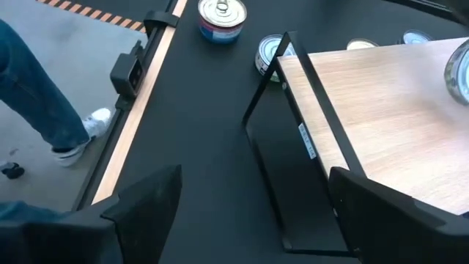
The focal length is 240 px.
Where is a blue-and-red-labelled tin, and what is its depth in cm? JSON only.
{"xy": [223, 13], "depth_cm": 41.7}
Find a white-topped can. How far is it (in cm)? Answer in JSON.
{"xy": [269, 43], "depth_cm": 42.1}
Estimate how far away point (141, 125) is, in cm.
35.2
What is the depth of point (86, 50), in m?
1.374
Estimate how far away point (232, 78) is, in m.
0.415
